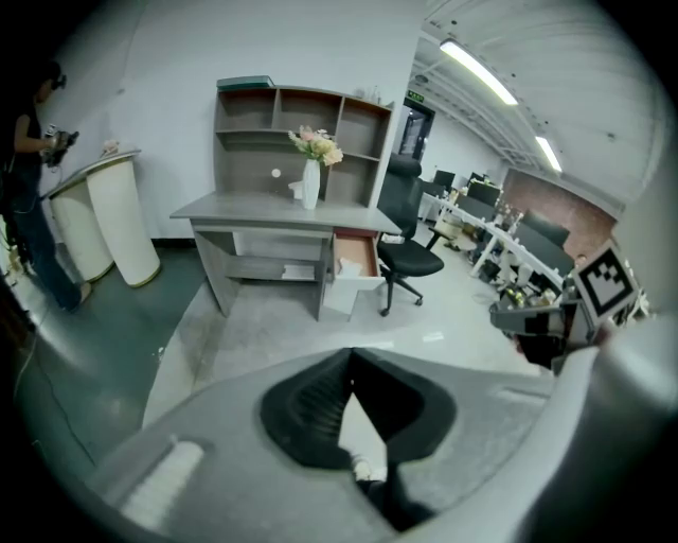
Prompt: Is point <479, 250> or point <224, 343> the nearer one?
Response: Point <224, 343>.

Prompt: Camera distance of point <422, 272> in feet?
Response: 3.3 feet.

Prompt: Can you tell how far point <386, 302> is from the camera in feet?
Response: 4.2 feet.

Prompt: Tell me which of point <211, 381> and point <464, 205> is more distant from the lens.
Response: Point <464, 205>.

